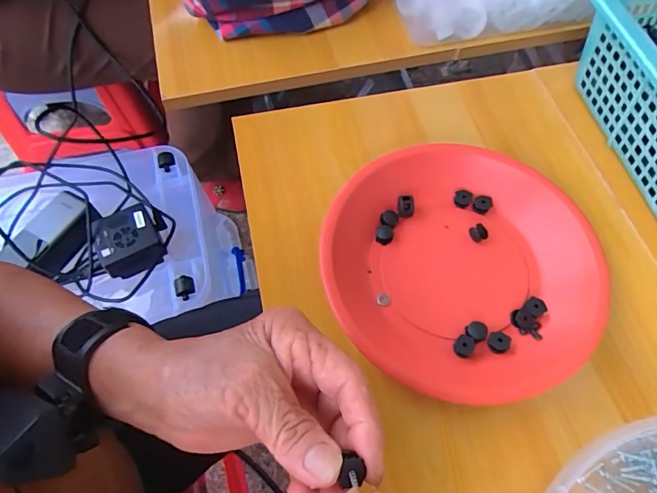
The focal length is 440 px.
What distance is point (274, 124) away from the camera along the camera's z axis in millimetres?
392

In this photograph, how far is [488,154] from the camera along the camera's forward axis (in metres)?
0.346

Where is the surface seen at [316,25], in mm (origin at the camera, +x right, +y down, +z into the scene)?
(-13, -223, 442)

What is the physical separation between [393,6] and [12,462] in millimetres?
483

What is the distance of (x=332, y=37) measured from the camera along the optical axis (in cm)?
45.6

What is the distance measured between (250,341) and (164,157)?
52.4 centimetres

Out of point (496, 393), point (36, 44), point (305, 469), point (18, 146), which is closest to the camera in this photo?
point (305, 469)

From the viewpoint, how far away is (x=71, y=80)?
0.601 m

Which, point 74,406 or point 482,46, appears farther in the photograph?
point 482,46

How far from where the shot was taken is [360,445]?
0.193 m

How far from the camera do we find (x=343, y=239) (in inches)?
12.53

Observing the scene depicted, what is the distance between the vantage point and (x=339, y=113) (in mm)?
400

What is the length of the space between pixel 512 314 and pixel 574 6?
33.8 cm

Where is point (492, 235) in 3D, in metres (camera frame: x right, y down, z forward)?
(0.128, -0.008, 0.340)

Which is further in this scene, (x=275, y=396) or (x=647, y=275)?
(x=647, y=275)

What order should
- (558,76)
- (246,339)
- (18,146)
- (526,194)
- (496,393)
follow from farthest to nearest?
(18,146)
(558,76)
(526,194)
(496,393)
(246,339)

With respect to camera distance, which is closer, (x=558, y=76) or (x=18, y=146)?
(x=558, y=76)

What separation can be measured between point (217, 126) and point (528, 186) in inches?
19.16

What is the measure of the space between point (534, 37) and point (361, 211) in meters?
0.298

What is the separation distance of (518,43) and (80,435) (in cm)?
50.9

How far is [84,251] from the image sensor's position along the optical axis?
57.9cm

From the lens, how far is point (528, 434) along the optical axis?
275 millimetres

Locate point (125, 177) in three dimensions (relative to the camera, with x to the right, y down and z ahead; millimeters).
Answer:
(-295, -100, 637)
